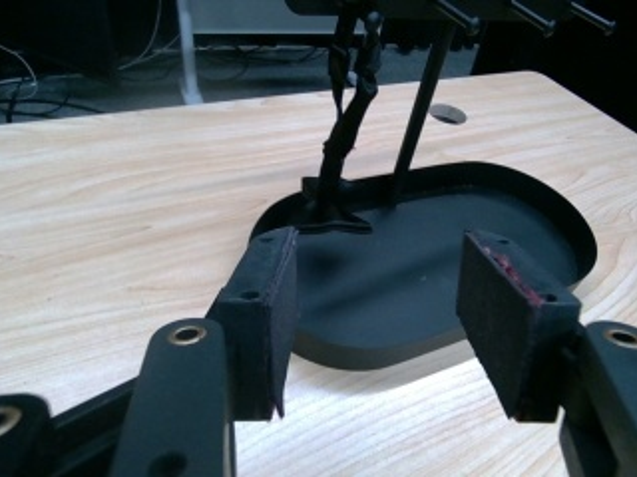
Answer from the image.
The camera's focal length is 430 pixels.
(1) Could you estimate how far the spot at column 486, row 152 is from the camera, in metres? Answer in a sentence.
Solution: In this image, the depth of the spot at column 486, row 152 is roughly 0.483m.
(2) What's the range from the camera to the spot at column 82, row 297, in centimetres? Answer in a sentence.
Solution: The camera sees the spot at column 82, row 297 at a depth of 29.6cm.
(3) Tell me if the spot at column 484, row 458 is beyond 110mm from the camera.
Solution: Yes.
